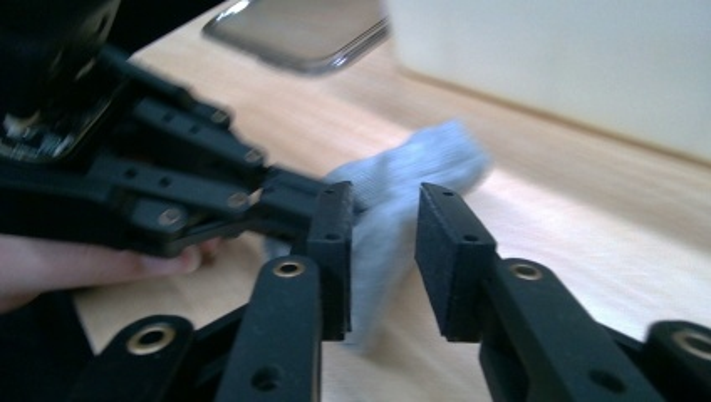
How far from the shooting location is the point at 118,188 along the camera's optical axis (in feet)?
0.35

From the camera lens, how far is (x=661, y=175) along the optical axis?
152 mm

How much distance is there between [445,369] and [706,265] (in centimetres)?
9.7

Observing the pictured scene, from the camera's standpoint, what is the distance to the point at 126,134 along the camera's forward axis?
0.432 feet

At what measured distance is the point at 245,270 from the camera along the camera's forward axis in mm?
169

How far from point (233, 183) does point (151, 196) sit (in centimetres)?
3.5

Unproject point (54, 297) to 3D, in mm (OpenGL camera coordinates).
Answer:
(-160, -52, -193)

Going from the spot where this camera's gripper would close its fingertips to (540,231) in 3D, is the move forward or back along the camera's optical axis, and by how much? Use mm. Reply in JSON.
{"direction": "forward", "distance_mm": 35}

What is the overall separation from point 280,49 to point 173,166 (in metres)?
0.20

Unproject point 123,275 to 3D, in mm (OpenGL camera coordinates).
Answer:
(-84, -27, -131)

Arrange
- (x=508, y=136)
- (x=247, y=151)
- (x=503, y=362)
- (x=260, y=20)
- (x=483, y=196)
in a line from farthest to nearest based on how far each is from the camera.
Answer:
(x=260, y=20)
(x=508, y=136)
(x=483, y=196)
(x=247, y=151)
(x=503, y=362)

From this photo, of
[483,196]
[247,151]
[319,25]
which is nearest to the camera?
[247,151]

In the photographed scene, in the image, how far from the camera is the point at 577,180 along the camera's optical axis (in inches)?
6.27

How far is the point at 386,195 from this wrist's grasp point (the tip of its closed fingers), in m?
0.02

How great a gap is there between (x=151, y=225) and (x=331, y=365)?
7.8 centimetres

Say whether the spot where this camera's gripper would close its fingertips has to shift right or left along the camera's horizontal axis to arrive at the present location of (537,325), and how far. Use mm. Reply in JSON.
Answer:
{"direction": "right", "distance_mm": 19}

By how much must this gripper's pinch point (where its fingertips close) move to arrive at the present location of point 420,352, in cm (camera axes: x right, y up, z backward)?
(1.4, -4.7, -1.6)

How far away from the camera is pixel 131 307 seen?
169 mm

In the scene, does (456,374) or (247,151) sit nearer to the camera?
(456,374)

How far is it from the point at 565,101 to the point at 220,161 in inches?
6.14

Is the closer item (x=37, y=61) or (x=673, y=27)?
(x=37, y=61)

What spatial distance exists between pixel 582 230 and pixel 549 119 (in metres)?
0.07

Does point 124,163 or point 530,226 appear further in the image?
point 530,226

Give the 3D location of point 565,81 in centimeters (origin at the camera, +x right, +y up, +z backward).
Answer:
(9.5, 5.4, -16.2)

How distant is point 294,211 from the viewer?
131mm

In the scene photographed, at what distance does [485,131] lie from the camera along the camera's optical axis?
191 mm

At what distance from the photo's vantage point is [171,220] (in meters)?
0.11
